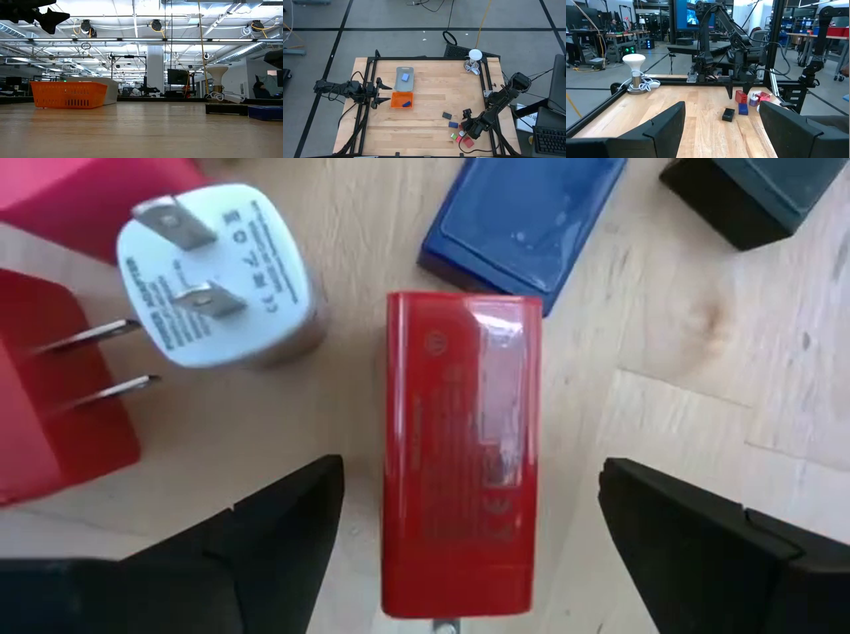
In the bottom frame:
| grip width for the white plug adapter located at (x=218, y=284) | 3 centimeters |
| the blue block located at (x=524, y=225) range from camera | 10 centimeters |
